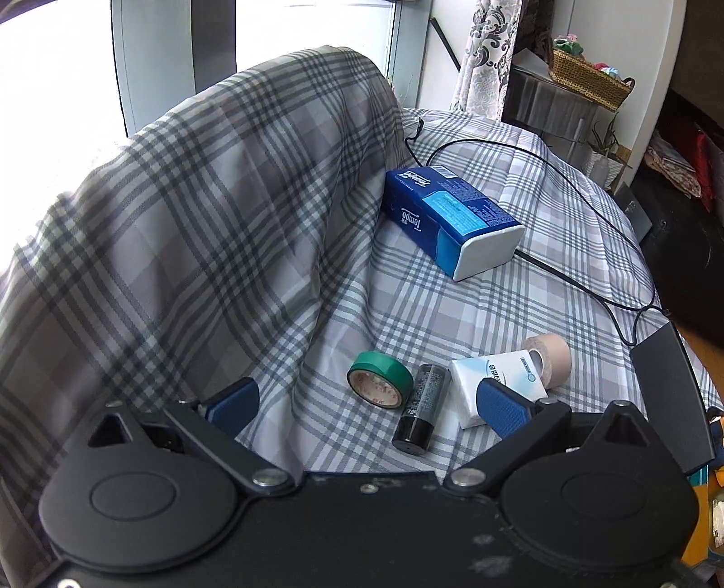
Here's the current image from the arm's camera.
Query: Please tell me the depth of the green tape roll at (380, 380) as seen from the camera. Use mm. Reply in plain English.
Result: From the viewpoint of this photo, the green tape roll at (380, 380) is 239 mm away.
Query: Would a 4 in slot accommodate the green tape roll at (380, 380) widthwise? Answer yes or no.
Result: yes
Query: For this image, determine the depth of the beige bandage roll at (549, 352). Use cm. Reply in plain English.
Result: The depth of the beige bandage roll at (549, 352) is 24.9 cm.
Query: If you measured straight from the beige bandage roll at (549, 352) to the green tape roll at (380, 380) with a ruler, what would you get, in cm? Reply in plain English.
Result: The real-world distance between the beige bandage roll at (549, 352) and the green tape roll at (380, 380) is approximately 14.0 cm.
